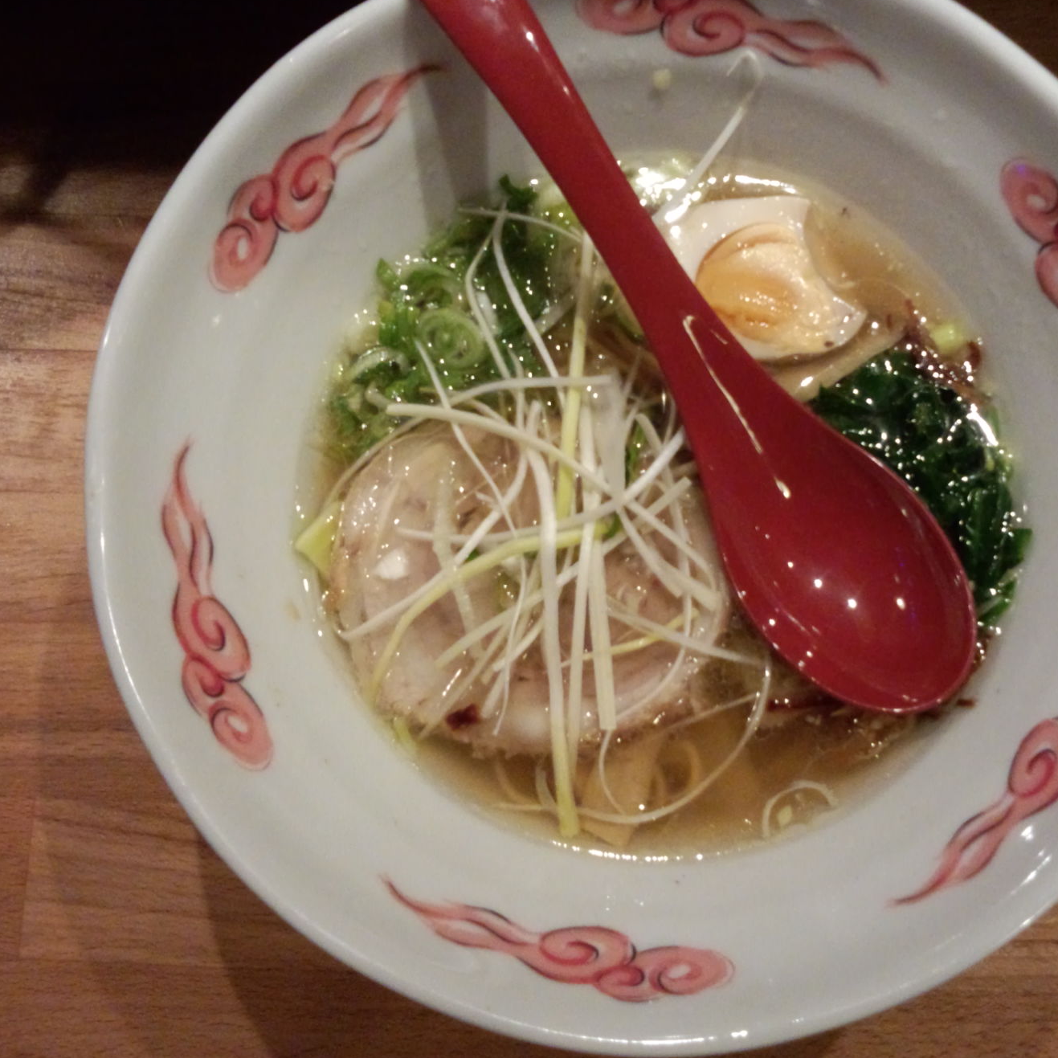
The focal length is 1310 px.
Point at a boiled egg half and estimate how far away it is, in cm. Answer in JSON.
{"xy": [763, 275], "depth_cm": 28.9}
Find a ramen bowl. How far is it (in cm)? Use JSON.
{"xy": [1049, 383], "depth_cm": 26.0}
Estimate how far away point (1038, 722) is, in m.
0.243
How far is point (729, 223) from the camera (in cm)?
29.0
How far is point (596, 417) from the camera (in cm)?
28.3
